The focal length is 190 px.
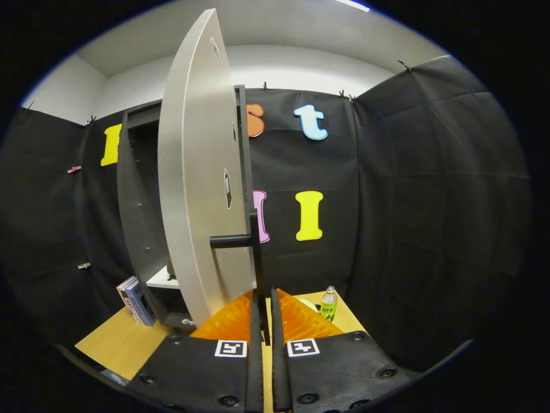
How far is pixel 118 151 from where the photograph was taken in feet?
1.223

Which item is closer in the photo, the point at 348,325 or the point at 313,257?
the point at 348,325

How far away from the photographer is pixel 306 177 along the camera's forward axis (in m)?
0.933

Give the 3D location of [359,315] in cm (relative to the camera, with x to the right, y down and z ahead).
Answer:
(54.1, 76.6, 89.2)

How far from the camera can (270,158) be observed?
0.902m

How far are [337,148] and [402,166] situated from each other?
0.373m

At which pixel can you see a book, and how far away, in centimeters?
[136, 300], 48.1 centimeters

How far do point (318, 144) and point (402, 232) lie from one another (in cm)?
65.3

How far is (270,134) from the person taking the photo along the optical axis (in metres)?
0.894

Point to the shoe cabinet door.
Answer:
(199, 172)

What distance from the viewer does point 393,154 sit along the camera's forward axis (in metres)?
0.734

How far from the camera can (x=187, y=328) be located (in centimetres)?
43.9

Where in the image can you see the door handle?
(255, 253)

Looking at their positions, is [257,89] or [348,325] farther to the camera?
[257,89]

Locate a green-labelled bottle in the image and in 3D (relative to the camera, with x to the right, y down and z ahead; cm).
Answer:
(329,304), at (19.4, 38.1, 54.5)

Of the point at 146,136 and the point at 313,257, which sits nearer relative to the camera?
the point at 146,136

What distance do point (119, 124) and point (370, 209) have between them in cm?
155.7

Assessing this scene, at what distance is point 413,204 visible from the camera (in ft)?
2.148

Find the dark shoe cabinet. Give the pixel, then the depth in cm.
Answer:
(136, 195), 46.0 cm

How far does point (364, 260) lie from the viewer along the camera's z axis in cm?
93.5

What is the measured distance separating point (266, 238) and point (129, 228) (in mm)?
644

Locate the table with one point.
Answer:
[122, 343]

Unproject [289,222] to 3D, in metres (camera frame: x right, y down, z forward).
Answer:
(0.071, 0.090, 0.940)
